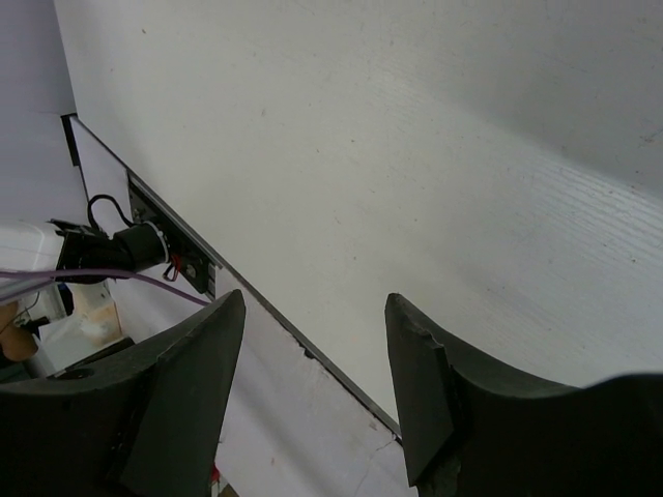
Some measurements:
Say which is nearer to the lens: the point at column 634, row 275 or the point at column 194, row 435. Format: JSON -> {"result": "point at column 194, row 435"}
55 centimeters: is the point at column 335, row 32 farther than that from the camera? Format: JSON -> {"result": false}
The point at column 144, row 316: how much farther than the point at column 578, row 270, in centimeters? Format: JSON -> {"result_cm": 64.1}
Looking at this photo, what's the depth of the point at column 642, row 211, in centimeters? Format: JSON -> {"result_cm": 18.5}
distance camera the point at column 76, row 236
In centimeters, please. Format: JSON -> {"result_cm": 47.4}
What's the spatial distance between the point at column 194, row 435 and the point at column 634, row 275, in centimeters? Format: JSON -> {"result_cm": 21.0}
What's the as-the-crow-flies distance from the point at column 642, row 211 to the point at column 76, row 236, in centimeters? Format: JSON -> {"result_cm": 53.1}
